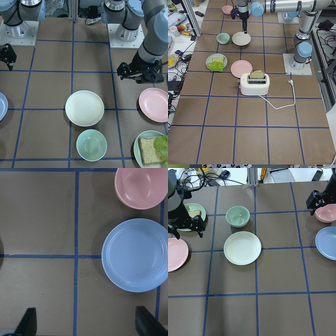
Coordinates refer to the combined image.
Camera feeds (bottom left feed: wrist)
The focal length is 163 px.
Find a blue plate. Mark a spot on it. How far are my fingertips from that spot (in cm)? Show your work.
Where the fingertips would meet: at (84, 310), depth ≈ 16.0 cm
Blue plate: at (138, 254), depth ≈ 46.1 cm
Forward = object depth − fingertip depth = 46.1 − 16.0 = 30.1 cm
Right of the fingertips ≈ 17.5 cm
Down from the fingertips ≈ -4.9 cm
Straight-line distance = √(forward² + right² + down²) = √(30.1² + 17.5² + (-4.9)²) = 35.2 cm
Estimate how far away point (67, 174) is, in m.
0.449
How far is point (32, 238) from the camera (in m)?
0.461
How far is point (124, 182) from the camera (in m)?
0.444
